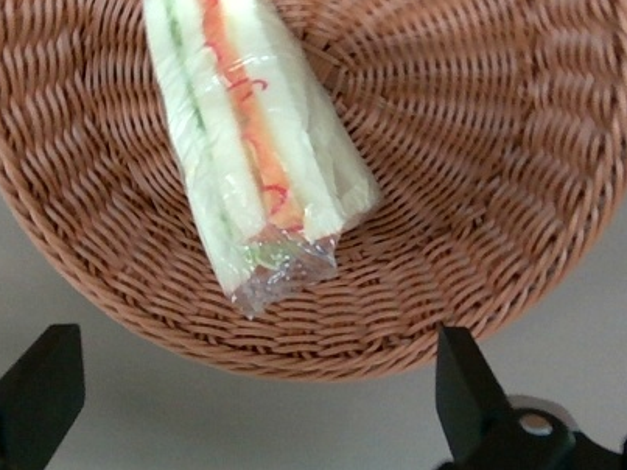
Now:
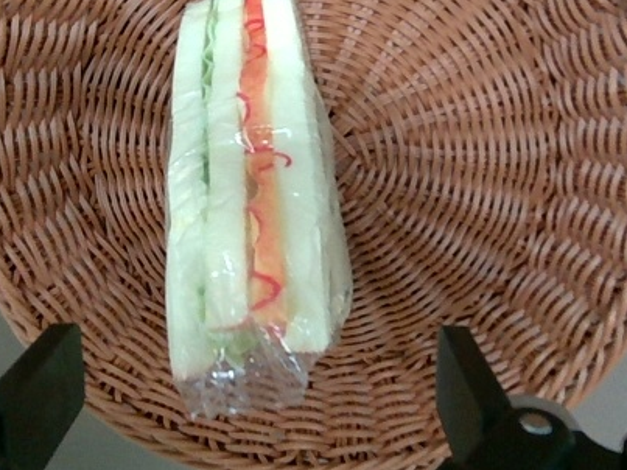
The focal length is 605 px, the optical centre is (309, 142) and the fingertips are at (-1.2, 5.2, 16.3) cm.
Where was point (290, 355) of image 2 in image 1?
[312, 243]
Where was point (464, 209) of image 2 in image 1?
[457, 79]
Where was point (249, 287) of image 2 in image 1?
[262, 200]
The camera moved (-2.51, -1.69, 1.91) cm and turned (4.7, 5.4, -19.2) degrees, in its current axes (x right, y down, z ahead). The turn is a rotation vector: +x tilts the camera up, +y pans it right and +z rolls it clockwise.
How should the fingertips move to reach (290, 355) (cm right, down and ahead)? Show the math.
Match in image 1: (312, 243)
Lens distortion: small
Without the rotation = (312, 243) rotated by (-4.7, -5.4, 19.2) degrees = (213, 280)
Parallax in x = 213 - 290 = -77 px
Pixels from centre = 213 - 309 = -96 px
Depth = (focal length × move right - pixels from centre × move ahead) / parallax = (605 × (-2.51) - (-96) × 1.91) / (-77) = (-1518.55 - (-183.36)) / (-77) = -1335.19 / (-77) = 17.3 cm
Right of the camera = (x - centre x) × depth / focal length = (290 - 309) × 17.3 / 605 = -0.5 cm
Down from the camera = (y - centre y) × depth / focal length = (355 - 142) × 17.3 / 605 = 6.1 cm
From the fingertips = (right, down, depth) - fingertips = (-0.5, 6.1, 17.3) - (-1.2, 5.2, 16.3) = (0.7, 0.9, 1.0) cm
Is that point where the fingertips would close? maybe
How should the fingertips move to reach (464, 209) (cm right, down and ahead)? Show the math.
Match in image 1: (457, 79)
Lens distortion: small
Without the rotation = (457, 79) rotated by (-4.7, -5.4, 19.2) degrees = (403, 170)
Parallax in x = 403 - 464 = -61 px
Pixels from centre = 403 - 309 = 94 px
Depth = (focal length × move right - pixels from centre × move ahead) / parallax = (605 × (-2.51) - 94 × 1.91) / (-61) = (-1518.55 - 179.54) / (-61) = -1698.09 / (-61) = 27.8 cm
Right of the camera = (x - centre x) × depth / focal length = (464 - 309) × 27.8 / 605 = 7.1 cm
Down from the camera = (y - centre y) × depth / focal length = (209 - 142) × 27.8 / 605 = 3.1 cm
From the fingertips = (right, down, depth) - fingertips = (7.1, 3.1, 27.8) - (-1.2, 5.2, 16.3) = (8.3, -2.1, 11.5) cm
Is that point where the fingertips would close? no
